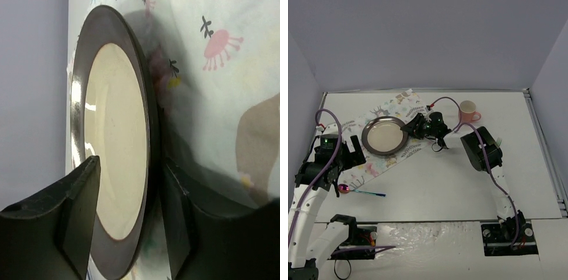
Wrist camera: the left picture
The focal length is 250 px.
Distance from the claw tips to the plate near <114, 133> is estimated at 9.0 cm.
